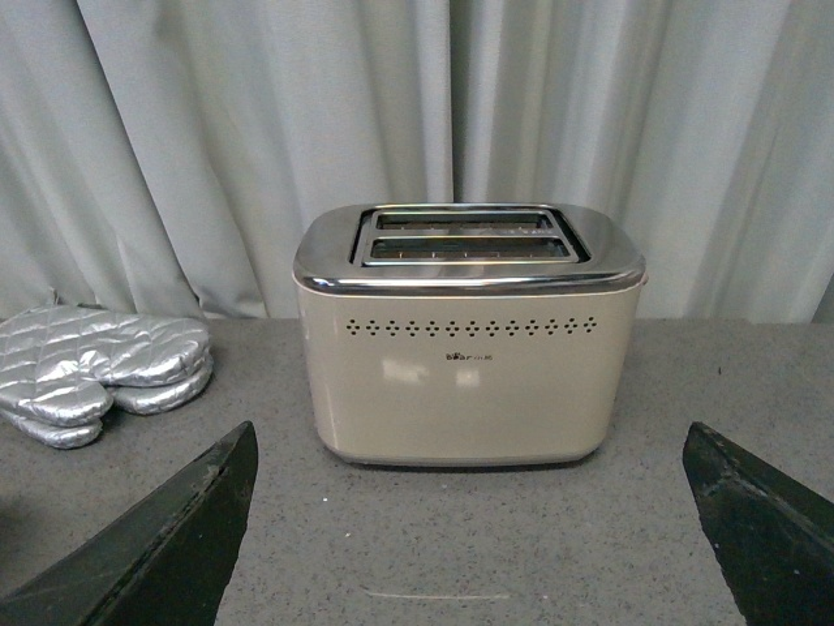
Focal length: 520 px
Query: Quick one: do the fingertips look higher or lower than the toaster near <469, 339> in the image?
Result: lower
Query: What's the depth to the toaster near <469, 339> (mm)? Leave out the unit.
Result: 353
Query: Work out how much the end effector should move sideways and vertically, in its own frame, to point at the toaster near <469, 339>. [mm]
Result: right by 26, down by 119
